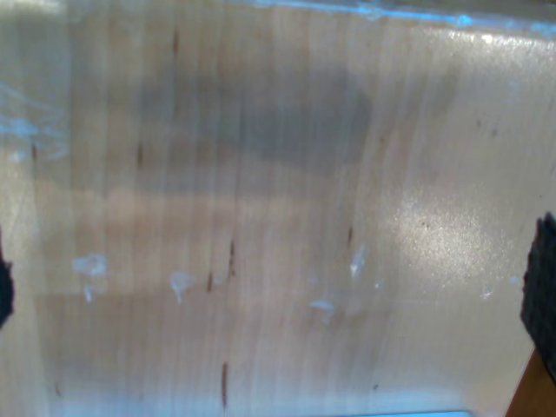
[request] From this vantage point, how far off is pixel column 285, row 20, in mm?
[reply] Pixel column 285, row 20 sits about 101 mm away.
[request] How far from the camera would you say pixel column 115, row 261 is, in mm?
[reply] Roughly 122 mm.
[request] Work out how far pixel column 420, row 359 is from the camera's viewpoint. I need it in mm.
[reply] It's about 153 mm away.
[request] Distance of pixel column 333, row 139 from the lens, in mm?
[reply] The depth is 115 mm.
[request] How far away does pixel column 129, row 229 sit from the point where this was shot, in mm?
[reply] It's 118 mm away.
